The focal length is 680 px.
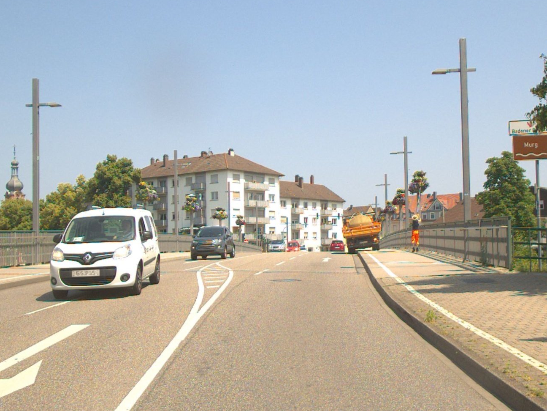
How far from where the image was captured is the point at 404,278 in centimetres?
1530

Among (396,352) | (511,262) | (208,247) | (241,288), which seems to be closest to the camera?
(396,352)

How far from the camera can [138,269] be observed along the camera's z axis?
46.6 ft

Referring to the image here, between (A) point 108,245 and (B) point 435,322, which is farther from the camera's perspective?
(A) point 108,245

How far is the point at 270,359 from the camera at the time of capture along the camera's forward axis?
729 cm

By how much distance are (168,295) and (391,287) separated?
4506mm

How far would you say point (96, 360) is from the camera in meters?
7.26

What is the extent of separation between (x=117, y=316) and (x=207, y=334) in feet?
7.26

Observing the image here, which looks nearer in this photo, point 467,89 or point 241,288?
point 241,288

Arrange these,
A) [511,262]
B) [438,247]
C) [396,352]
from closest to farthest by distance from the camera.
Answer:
[396,352] < [511,262] < [438,247]

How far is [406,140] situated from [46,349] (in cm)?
3889

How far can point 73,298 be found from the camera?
1369 centimetres

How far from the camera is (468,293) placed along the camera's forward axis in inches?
475

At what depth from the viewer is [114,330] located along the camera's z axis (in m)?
9.26

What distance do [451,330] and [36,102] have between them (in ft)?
74.7

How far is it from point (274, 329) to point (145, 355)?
7.71ft

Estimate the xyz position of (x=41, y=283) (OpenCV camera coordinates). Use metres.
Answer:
(-6.40, 2.05, 18.90)

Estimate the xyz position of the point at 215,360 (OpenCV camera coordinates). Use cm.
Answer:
(-62, 157, 727)

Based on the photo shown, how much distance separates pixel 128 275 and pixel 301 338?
6.30 metres

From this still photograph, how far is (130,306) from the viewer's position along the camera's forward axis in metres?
11.8

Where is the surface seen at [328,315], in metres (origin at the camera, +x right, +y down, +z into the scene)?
(0.87, 1.65, 10.73)

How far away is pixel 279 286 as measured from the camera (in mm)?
15451

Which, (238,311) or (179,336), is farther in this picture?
(238,311)
